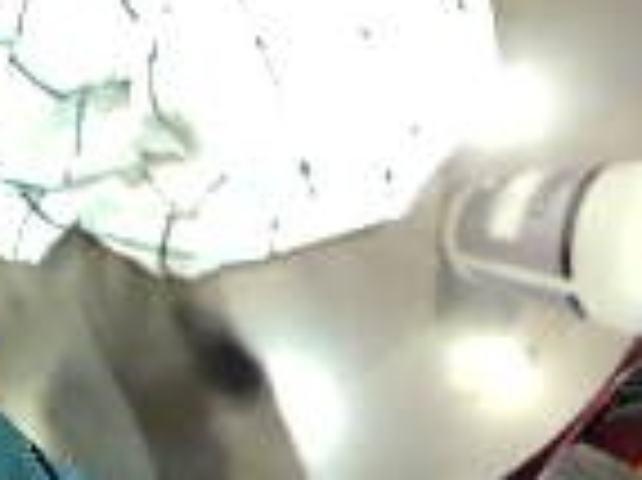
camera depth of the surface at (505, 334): 9.4 inches
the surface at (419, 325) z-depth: 9.3 inches
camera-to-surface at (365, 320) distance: 9.2 inches
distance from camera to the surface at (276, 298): 8.9 inches
